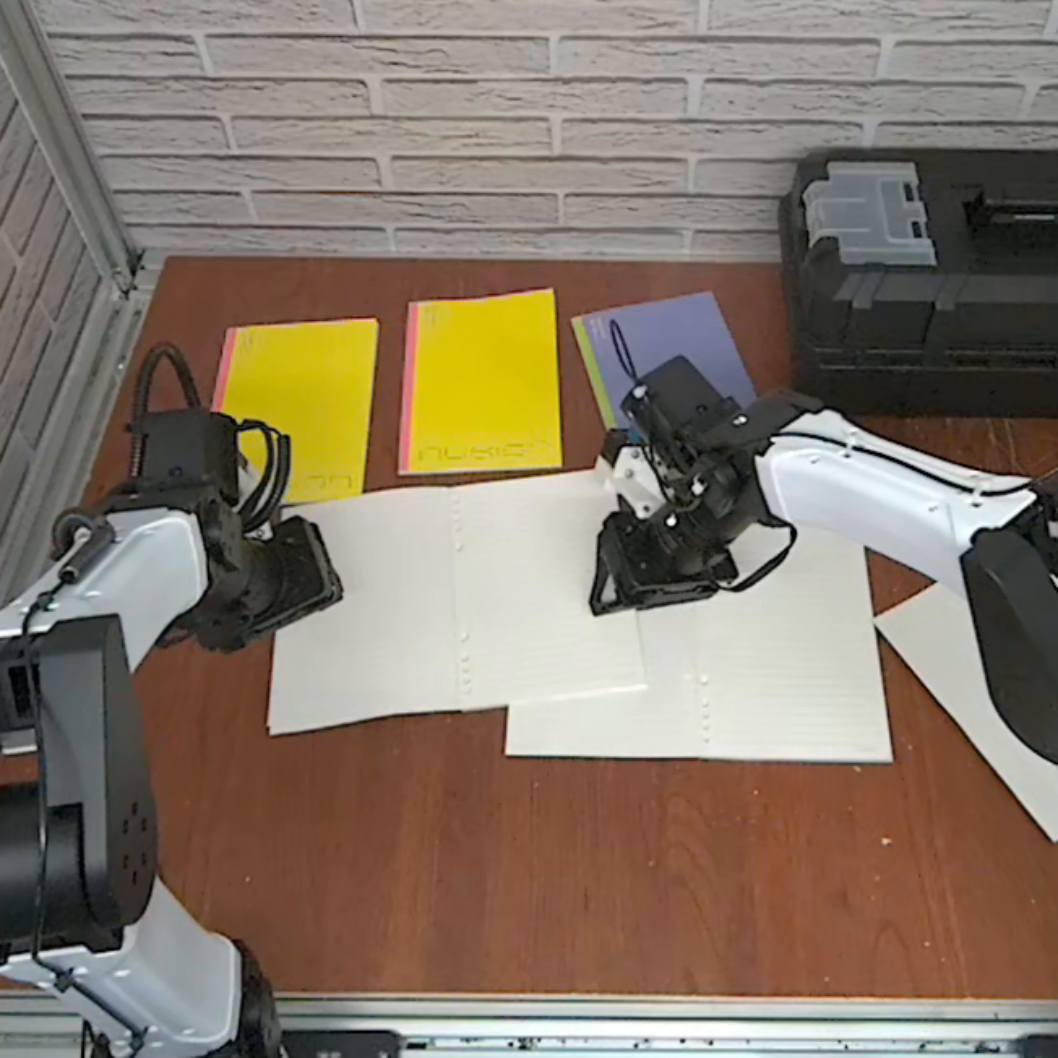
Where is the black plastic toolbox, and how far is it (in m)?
(922, 283), 0.987 m
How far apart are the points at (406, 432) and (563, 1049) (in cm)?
52.6
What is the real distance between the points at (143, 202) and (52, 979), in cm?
86.3
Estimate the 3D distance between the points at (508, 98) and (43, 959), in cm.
81.9
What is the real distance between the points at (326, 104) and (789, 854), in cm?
78.0
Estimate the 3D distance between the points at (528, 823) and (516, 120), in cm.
63.9
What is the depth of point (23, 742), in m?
0.51
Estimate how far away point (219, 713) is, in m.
0.92
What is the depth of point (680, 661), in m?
0.95
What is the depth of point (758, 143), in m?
1.16
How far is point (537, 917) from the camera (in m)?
0.83
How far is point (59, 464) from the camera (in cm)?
112.2
